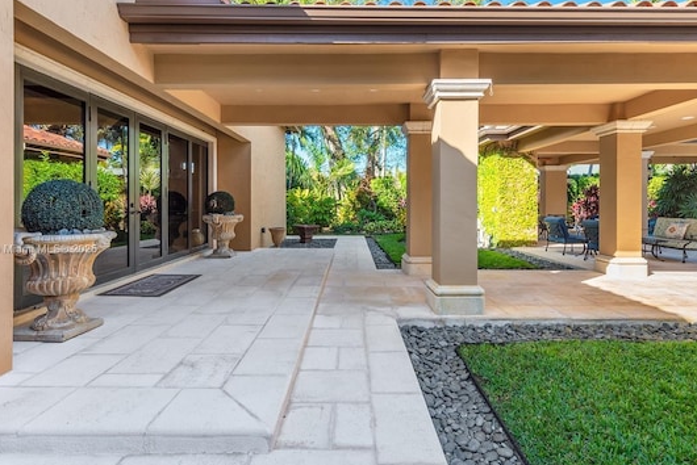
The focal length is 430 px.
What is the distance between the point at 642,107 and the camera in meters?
7.50

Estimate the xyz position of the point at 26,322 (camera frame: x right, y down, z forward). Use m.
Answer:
(-3.44, 0.97, 4.59)

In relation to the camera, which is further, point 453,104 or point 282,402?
point 453,104

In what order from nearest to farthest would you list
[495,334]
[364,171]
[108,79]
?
[495,334], [108,79], [364,171]

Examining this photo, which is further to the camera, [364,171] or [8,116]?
[364,171]

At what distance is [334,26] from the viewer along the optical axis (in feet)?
16.0

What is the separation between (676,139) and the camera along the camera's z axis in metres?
10.1

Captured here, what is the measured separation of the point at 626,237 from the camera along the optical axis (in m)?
8.13

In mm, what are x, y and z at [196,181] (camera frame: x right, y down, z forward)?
(-3473, -1149, 9943)

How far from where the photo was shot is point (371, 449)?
2.36 meters

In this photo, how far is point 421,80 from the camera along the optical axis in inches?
211

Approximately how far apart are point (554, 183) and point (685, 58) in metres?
10.8

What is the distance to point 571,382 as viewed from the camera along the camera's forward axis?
3292mm

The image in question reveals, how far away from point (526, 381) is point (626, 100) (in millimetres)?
6844

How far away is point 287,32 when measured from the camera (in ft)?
16.2

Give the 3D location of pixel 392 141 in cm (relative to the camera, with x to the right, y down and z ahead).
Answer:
(243, -501, 2402)

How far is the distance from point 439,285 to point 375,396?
2456mm

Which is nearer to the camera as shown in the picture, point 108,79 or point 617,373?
point 617,373

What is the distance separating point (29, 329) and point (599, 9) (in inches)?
262

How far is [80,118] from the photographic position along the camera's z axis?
567 cm

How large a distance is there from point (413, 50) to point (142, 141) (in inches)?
191

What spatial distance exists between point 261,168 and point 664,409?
11.1 meters

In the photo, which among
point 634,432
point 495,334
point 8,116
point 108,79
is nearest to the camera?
point 634,432
